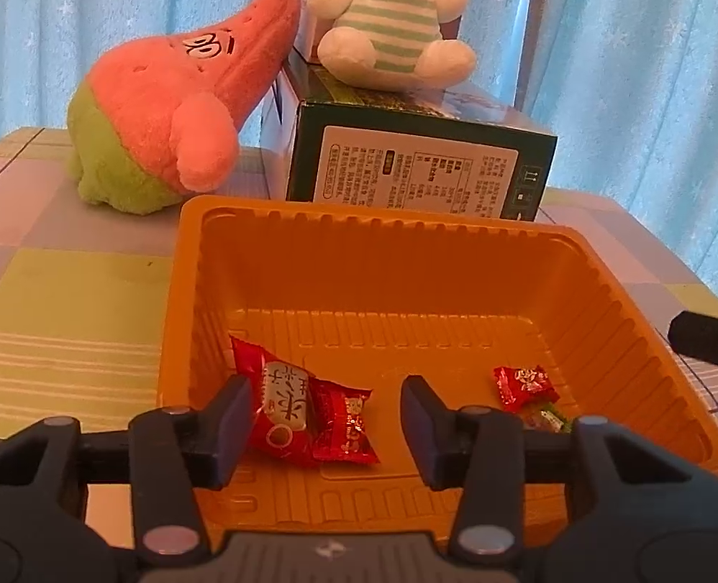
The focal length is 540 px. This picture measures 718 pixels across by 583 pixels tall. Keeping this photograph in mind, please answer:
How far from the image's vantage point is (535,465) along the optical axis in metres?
0.094

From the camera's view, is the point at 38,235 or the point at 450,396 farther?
the point at 38,235

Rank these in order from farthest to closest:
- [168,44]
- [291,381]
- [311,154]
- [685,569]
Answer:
[168,44]
[311,154]
[291,381]
[685,569]

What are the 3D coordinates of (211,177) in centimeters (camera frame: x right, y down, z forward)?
(-10.2, -7.9, 35.7)

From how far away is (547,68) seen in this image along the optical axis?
679 millimetres

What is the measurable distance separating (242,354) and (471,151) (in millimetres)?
224

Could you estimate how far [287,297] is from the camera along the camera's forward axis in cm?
33.4

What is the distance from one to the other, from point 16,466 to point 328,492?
7.26 inches

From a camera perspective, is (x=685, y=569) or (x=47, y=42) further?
(x=47, y=42)

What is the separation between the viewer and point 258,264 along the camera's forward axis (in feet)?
1.042

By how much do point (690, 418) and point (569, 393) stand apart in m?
0.094

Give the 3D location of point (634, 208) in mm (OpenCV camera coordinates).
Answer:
(431, -122, 756)

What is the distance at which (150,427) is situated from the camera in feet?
0.298

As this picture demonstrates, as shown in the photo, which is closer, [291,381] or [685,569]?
[685,569]

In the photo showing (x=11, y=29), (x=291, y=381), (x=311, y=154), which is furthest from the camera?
(x=11, y=29)

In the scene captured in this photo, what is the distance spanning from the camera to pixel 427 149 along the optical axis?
1.206 feet

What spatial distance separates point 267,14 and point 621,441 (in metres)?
0.435

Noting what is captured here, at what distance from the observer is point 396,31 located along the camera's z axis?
340 millimetres

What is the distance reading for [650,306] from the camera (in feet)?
1.486

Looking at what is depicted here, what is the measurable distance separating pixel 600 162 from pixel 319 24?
1.732 feet

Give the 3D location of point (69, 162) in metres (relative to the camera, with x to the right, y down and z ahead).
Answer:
(-0.284, -0.125, 0.464)

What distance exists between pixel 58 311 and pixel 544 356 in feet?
1.048

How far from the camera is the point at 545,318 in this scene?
0.366 meters
